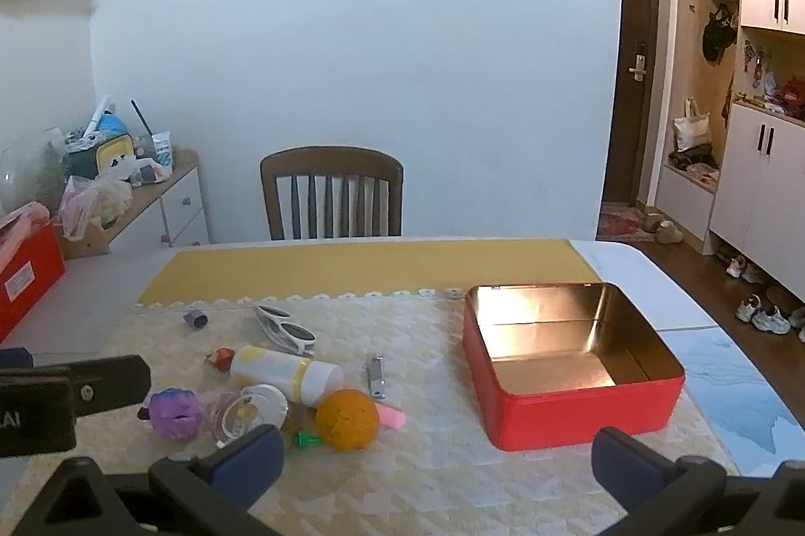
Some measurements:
The true width of the orange ball at pixel (x=346, y=418) is five centimetres.
The range from the camera to the red tin box at pixel (x=562, y=361) is fifty-two centimetres.
